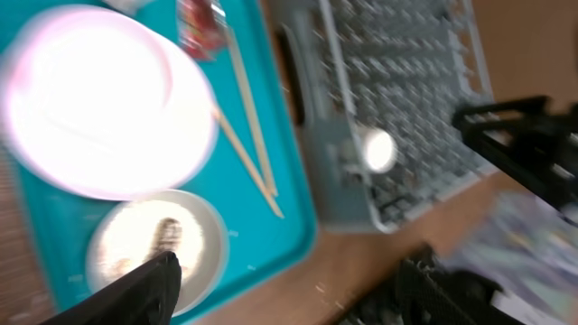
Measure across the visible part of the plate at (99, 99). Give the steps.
True size ≈ 17.1 cm
Opposite edges: (60, 188), (150, 29)
Size in pixels = √((150 − 60)² + (188 − 29)²) = 183 px
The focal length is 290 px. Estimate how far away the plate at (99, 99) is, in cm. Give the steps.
Depth = focal length × true size / size in pixels = 290 × 17.1 / 183 = 27.1 cm
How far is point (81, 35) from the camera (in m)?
0.261
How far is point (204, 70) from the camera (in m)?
0.374
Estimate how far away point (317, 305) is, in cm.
43.4
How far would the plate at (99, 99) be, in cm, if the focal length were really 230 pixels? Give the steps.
Depth = focal length × true size / size in pixels = 230 × 17.1 / 183 = 21.5 cm
